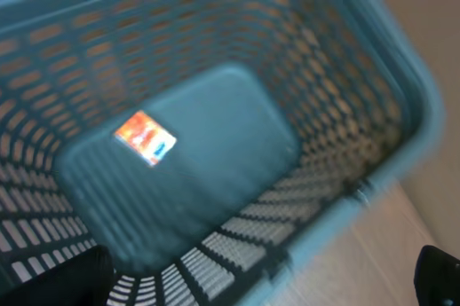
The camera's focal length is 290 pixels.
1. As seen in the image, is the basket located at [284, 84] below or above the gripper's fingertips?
Above
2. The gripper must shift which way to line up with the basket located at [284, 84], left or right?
Right
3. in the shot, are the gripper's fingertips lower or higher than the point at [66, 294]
Higher
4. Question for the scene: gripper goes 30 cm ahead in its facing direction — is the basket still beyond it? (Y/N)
Y
